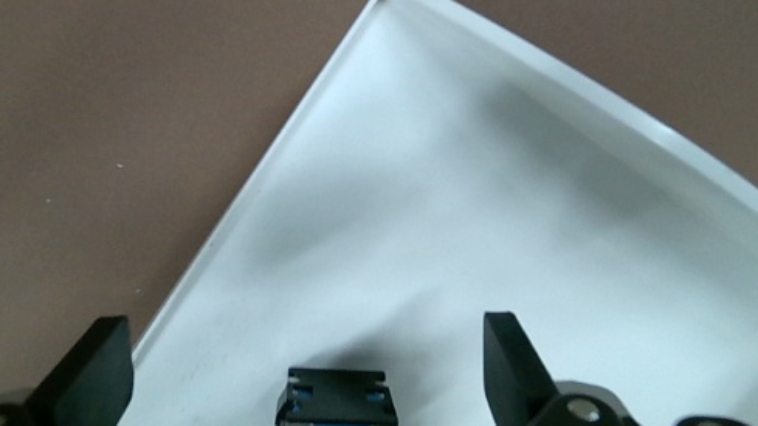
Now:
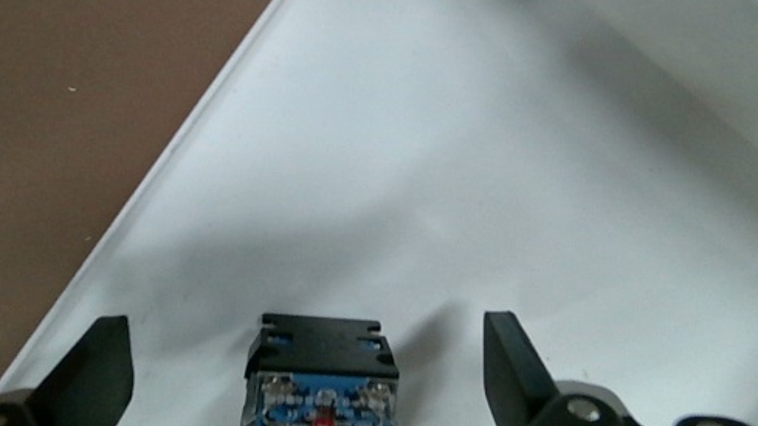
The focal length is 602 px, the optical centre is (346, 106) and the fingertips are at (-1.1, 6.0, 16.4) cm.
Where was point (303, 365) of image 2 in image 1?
[322, 416]
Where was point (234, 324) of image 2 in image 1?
[265, 378]
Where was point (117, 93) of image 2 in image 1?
[158, 168]
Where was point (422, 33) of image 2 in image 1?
[412, 141]
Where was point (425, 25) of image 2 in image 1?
[414, 134]
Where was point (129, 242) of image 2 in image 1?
[180, 313]
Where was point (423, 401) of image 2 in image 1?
out of view
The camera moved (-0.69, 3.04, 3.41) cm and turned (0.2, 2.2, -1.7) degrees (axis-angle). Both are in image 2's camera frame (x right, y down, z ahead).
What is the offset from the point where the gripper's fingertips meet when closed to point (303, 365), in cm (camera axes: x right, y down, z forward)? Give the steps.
In image 1: (322, 416)
Lens distortion: small
Without the rotation = (322, 416) rotated by (-0.2, -2.2, 1.7) degrees = (289, 418)
Shift in y = 418 − 365 = 53 px
Pixels from centre = 418 − 106 = 312 px
Depth = (focal length × move down − pixels from centre × move ahead) ÷ shift = (602 × 3.04 − 312 × 3.41) ÷ 53 = (1830.08 − 1063.92) ÷ 53 = 766.16 ÷ 53 = 14.5 cm
Right of the camera = (x − centre x) × depth ÷ focal length = (303 − 346) × 14.5 ÷ 602 = -1.0 cm
Down from the camera = (y − centre y) × depth ÷ focal length = (365 − 106) × 14.5 ÷ 602 = 6.2 cm
From the fingertips = (right, down, depth) − fingertips = (-1.0, 6.2, 14.5) − (-1.1, 6.0, 16.4) = (0.1, 0.2, -1.9) cm
Between the fingers? yes
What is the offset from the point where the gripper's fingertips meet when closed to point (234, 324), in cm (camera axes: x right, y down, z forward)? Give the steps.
In image 1: (265, 378)
Lens distortion: small
Without the rotation = (265, 378) rotated by (-0.2, -2.2, 1.7) degrees = (233, 379)
Shift in y = 379 − 324 = 55 px
Pixels from centre = 379 − 106 = 273 px
Depth = (focal length × move down − pixels from centre × move ahead) ÷ shift = (602 × 3.04 − 273 × 3.41) ÷ 55 = (1830.08 − 930.93) ÷ 55 = 899.15 ÷ 55 = 16.3 cm
Right of the camera = (x − centre x) × depth ÷ focal length = (234 − 346) × 16.3 ÷ 602 = -3.0 cm
Down from the camera = (y − centre y) × depth ÷ focal length = (324 − 106) × 16.3 ÷ 602 = 5.9 cm
From the fingertips = (right, down, depth) − fingertips = (-3.0, 5.9, 16.3) − (-1.1, 6.0, 16.4) = (-1.9, -0.1, -0.1) cm
Between the fingers? yes
